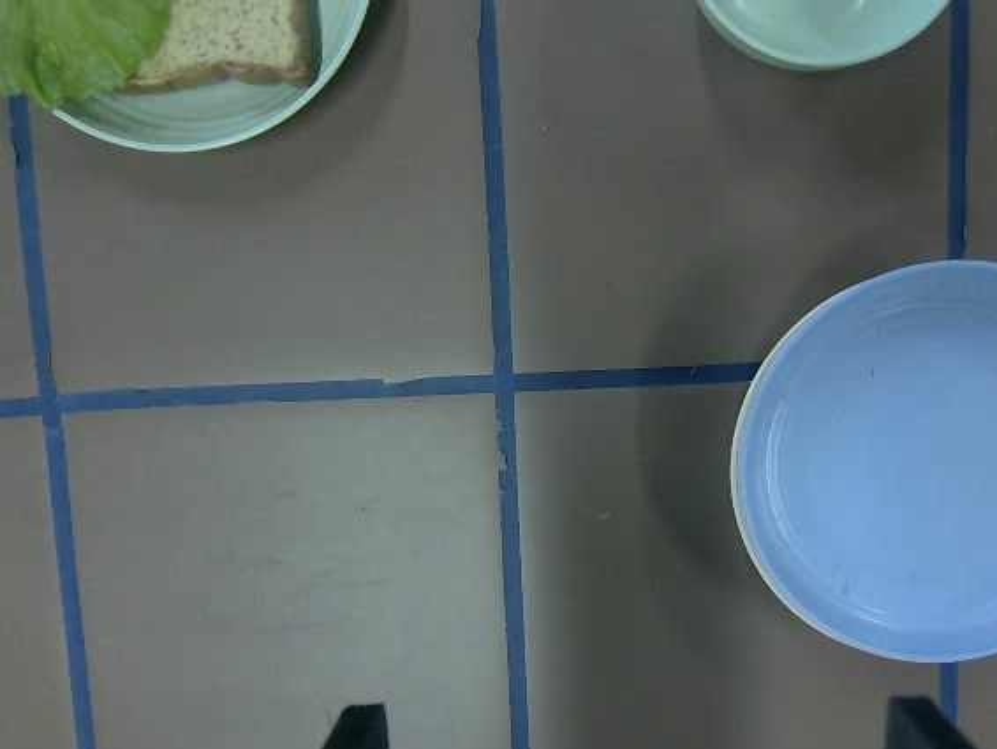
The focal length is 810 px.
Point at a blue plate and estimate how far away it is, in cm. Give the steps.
Pixel: (925, 459)
Endpoints: (928, 263), (928, 661)
Span in the image = 661 - 263 = 398 px
Physical span ≈ 20.7 cm
Distance = focal length * physical span / span in the image = 810 * 20.7 / 398 = 42.1 cm
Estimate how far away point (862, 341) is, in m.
0.42
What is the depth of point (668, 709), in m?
0.46
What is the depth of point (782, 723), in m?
0.46
